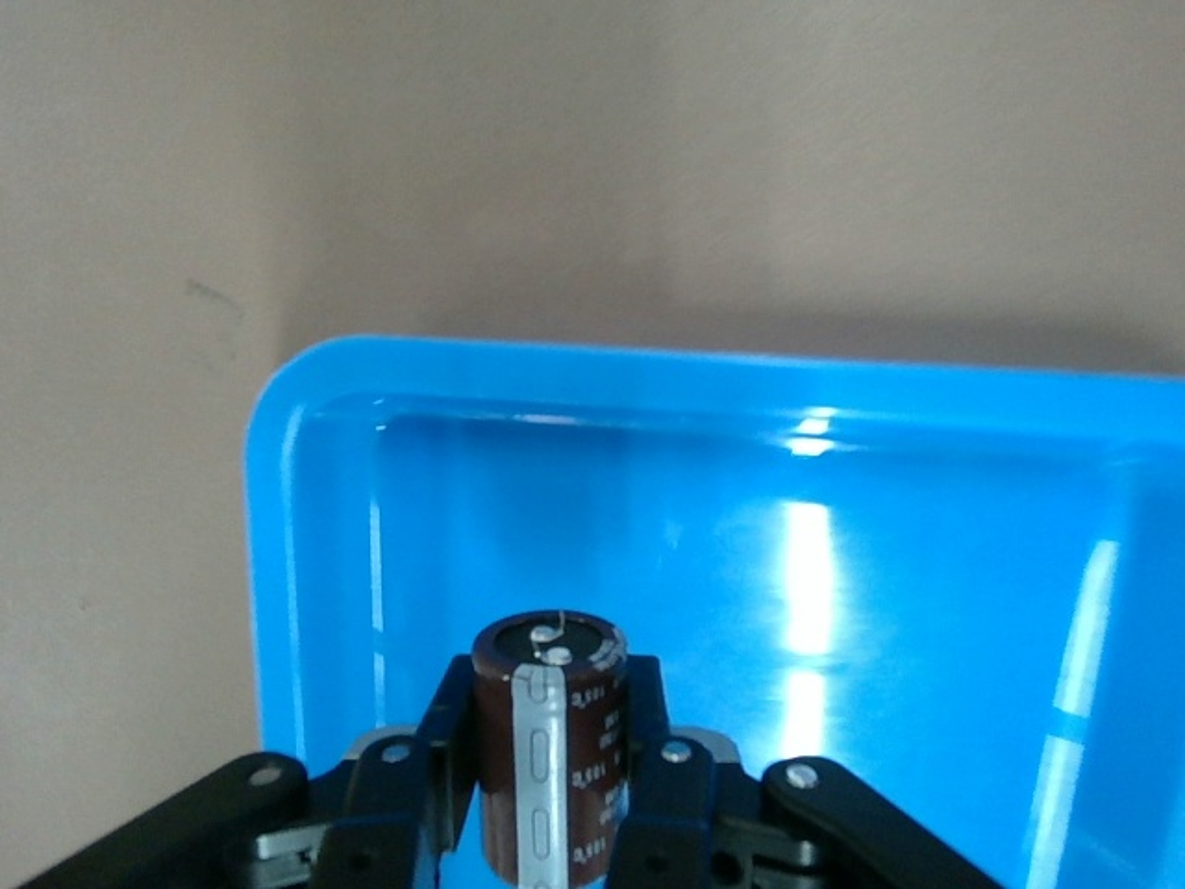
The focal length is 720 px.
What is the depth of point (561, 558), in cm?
21.6
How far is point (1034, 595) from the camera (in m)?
0.202
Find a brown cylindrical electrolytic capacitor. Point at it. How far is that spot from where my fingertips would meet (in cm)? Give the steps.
Where the fingertips would meet: at (553, 723), depth ~ 16.4 cm
Brown cylindrical electrolytic capacitor: at (548, 693), depth ~ 12.1 cm
Forward = object depth - fingertip depth = 12.1 - 16.4 = -4.3 cm
Right of the fingertips ~ 0.2 cm
Down from the fingertips ~ -2.2 cm
Distance = sqrt(forward**2 + right**2 + down**2) = sqrt((-4.3)**2 + 0.2**2 + (-2.2)**2) = 4.8 cm
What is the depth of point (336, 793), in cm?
11.4
